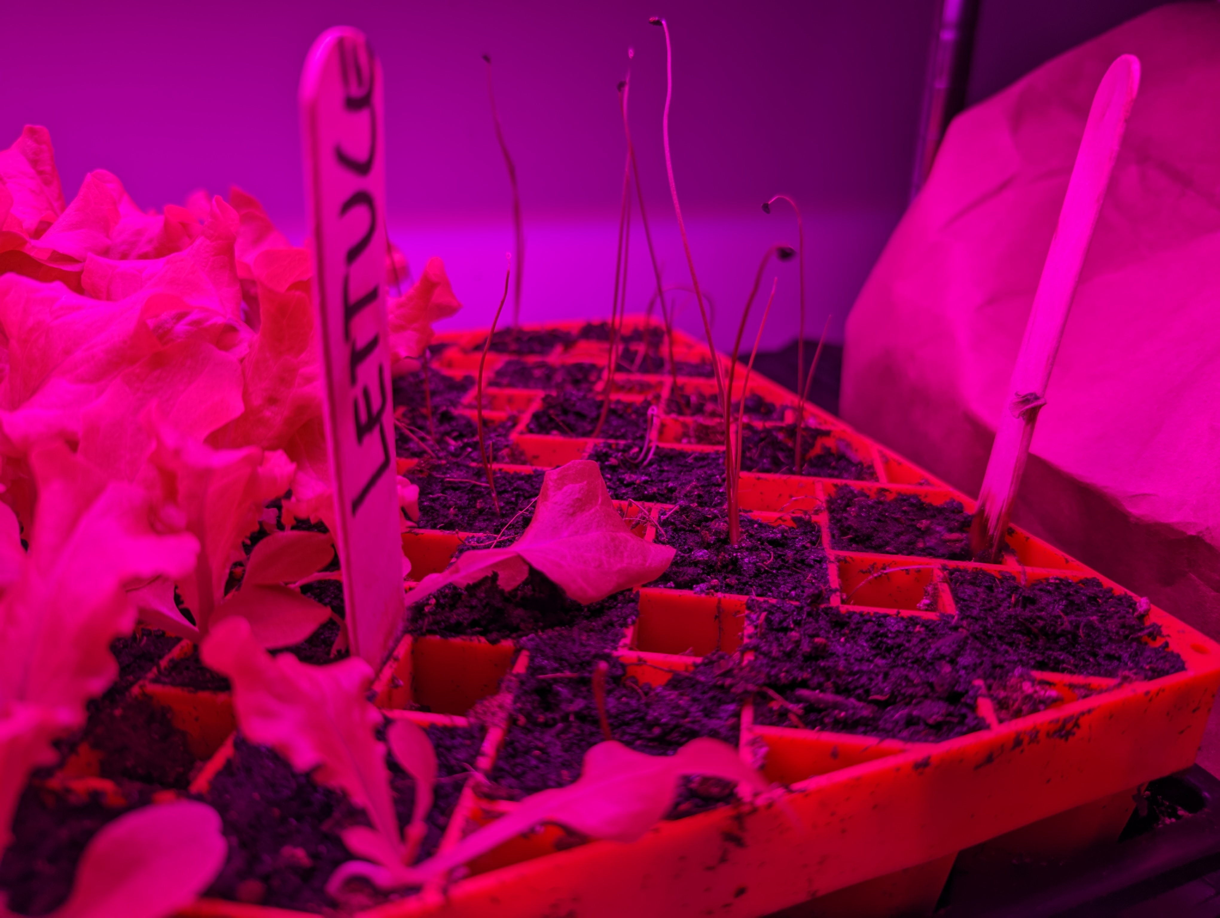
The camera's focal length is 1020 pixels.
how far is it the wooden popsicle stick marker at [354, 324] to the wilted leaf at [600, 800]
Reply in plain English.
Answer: Measured point to point, the wooden popsicle stick marker at [354, 324] and the wilted leaf at [600, 800] are 3.7 inches apart.
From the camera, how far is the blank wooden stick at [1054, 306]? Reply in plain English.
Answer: The distance from the camera to the blank wooden stick at [1054, 306] is 9.9 inches.
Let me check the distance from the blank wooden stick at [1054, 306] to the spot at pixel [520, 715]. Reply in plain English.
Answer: The real-world distance between the blank wooden stick at [1054, 306] and the spot at pixel [520, 715] is approximately 6.4 inches.
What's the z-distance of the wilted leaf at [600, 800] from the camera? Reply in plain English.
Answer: The range from the camera to the wilted leaf at [600, 800] is 6.6 inches.
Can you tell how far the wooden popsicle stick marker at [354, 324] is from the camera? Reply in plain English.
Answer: The wooden popsicle stick marker at [354, 324] has a depth from the camera of 7.4 inches.
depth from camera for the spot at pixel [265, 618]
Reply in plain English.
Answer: The camera sees the spot at pixel [265, 618] at a depth of 8.3 inches.
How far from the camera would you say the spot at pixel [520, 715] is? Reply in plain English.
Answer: From where the picture was taken, the spot at pixel [520, 715] is about 8.5 inches away.
